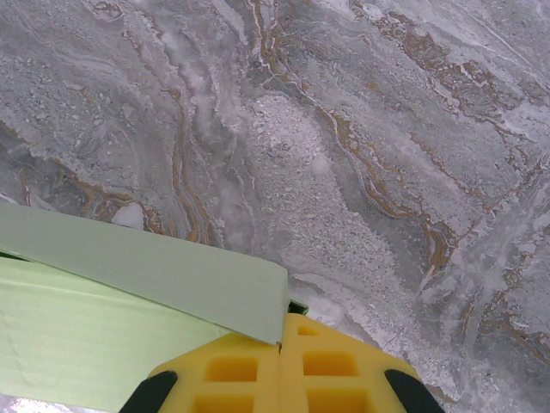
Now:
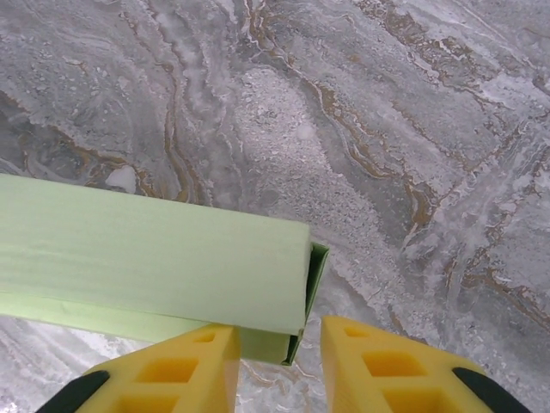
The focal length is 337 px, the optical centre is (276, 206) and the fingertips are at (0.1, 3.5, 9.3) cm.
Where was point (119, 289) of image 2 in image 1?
out of view
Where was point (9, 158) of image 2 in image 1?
[9, 194]
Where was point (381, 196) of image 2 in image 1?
[397, 237]
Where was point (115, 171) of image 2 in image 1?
[122, 209]
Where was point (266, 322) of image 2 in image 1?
out of view
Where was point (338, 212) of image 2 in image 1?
[353, 253]
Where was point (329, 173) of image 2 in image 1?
[344, 211]
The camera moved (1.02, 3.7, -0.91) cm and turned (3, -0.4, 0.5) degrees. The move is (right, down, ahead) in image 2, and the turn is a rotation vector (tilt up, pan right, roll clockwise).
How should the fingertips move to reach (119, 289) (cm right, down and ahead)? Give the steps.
In image 1: out of view, so can't triangulate
Depth: about 9.2 cm
Right of the camera = (x - centre x) * depth / focal length = (119 - 276) * 9.2 / 337 = -4.3 cm
Down from the camera = (y - centre y) * depth / focal length = (289 - 206) * 9.2 / 337 = 2.3 cm
From the fingertips = (right, down, depth) - fingertips = (-4.3, 2.3, 9.2) - (0.1, 3.5, 9.3) = (-4.4, -1.2, -0.1) cm
Between the fingers? maybe
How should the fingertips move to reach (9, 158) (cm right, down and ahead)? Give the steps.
In image 1: (9, 194)
Lens distortion: small
Without the rotation = (9, 194) rotated by (-3, 0.4, -0.5) degrees = (13, 214)
Parallax in y = 214 - 158 = 56 px
Pixels from centre = 214 - 206 = 8 px
Depth = (focal length * move down - pixels from centre * move ahead) / parallax = (337 * 3.7 - 8 * (-0.91)) / 56 = (1246.9 - (-7.28)) / 56 = 1254.18 / 56 = 22.4 cm
Right of the camera: about -18.0 cm
Down from the camera: about -3.3 cm
From the fingertips = (right, down, depth) - fingertips = (-18.0, -3.3, 22.4) - (0.1, 3.5, 9.3) = (-18.1, -6.8, 13.1) cm
Between the fingers? no
